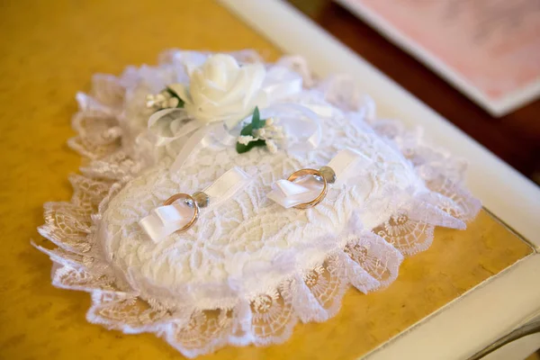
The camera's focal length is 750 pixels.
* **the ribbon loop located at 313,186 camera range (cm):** 38.3
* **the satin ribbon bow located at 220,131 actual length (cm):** 9.8
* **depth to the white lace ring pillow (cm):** 37.2
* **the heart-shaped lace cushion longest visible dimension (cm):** 15.7
